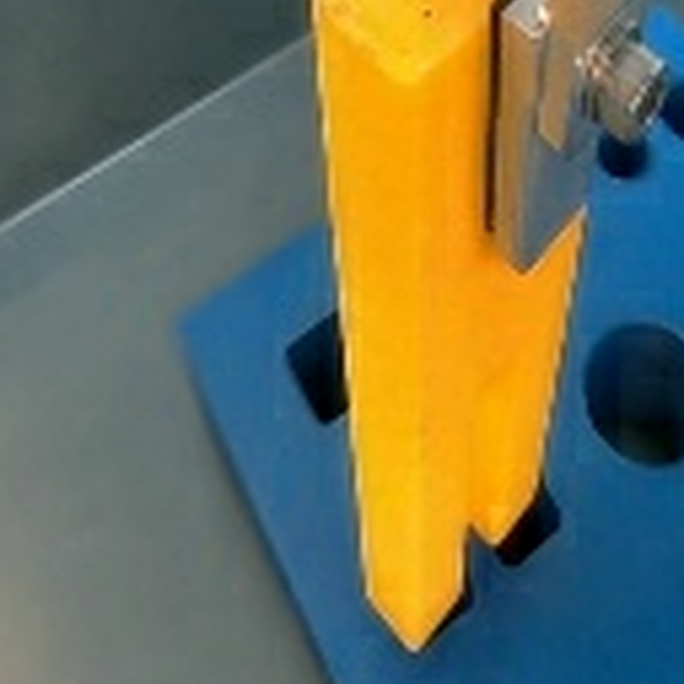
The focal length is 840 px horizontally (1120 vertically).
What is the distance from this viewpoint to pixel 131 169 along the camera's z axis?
40.5cm

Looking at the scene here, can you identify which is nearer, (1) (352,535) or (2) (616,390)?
(1) (352,535)

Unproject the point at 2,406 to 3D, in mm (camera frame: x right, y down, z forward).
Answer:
(-135, 19, 354)

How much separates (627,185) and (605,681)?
143mm

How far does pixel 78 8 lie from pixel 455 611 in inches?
10.18

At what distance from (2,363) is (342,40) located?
0.284 m

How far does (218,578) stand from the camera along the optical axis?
1.023 feet

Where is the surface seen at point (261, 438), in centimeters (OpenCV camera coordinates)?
(-2.5, 2.3, 27.7)

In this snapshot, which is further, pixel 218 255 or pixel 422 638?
pixel 218 255

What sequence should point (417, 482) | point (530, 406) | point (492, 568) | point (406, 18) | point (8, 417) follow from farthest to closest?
point (8, 417)
point (492, 568)
point (530, 406)
point (417, 482)
point (406, 18)

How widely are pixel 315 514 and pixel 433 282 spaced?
134mm

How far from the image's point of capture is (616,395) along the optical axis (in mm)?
306

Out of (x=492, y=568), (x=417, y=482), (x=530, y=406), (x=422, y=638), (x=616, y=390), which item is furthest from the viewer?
(x=616, y=390)

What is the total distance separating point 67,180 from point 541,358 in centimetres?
28.5

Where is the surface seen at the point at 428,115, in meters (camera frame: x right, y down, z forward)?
(0.012, -0.024, 0.118)

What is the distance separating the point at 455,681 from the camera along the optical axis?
23.7cm

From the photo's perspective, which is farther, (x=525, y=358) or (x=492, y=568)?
(x=492, y=568)

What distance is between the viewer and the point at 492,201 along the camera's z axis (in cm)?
14.0

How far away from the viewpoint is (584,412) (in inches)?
10.57

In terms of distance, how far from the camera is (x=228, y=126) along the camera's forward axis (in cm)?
41.3

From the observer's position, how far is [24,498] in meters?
0.334

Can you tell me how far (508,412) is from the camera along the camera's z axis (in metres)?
0.189

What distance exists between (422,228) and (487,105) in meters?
0.017
